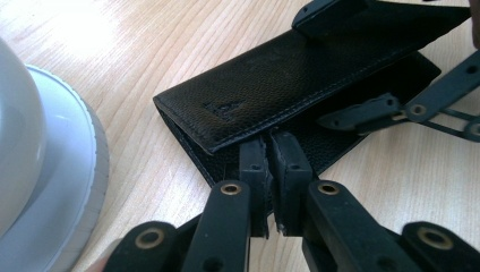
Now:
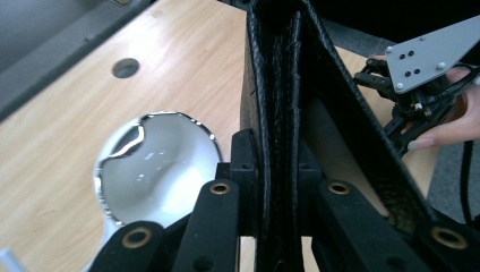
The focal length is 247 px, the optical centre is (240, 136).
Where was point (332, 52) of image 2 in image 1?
moved
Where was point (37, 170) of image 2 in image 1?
out of view
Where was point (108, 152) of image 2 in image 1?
out of view
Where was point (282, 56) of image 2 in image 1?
moved
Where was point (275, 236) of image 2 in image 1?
moved
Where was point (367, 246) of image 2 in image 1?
on the gripper
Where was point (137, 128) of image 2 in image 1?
out of view
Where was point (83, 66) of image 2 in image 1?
out of view
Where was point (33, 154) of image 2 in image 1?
out of view
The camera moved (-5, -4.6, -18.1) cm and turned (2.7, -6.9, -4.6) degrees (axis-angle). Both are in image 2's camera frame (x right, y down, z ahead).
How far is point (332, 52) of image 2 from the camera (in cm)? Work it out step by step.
In image 1: it moved, so can't triangulate
Estimated depth: about 8.6 cm
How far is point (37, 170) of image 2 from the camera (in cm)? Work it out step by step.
In image 1: out of view, so can't triangulate
Estimated depth: about 35.3 cm
